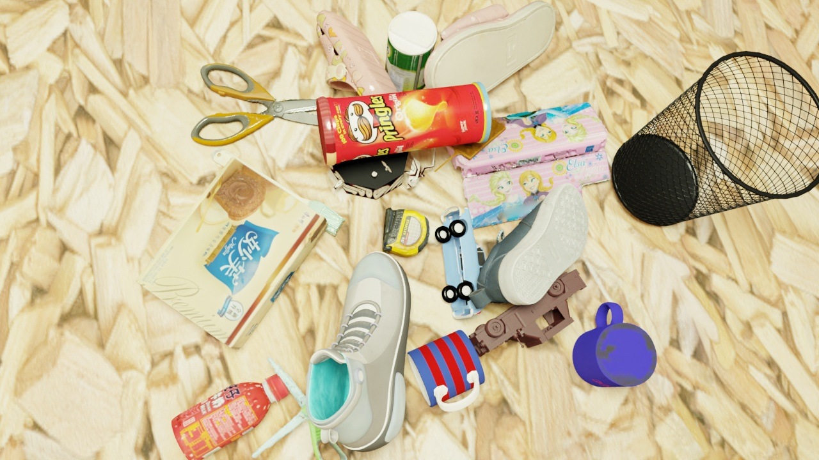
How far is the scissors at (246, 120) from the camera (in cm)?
86.4
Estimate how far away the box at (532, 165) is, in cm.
85.2
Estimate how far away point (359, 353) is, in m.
0.651
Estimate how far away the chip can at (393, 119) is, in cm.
76.2
